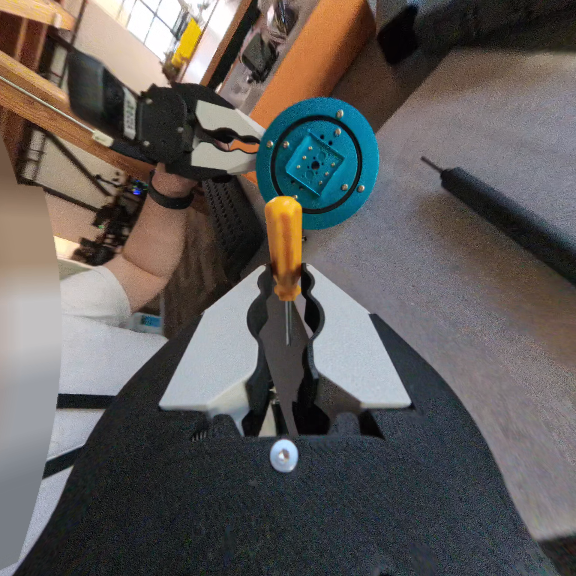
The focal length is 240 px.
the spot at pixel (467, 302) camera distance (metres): 0.16
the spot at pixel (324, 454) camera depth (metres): 0.05
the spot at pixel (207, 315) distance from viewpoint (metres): 0.09
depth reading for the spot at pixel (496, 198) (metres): 0.15
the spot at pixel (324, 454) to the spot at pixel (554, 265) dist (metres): 0.16
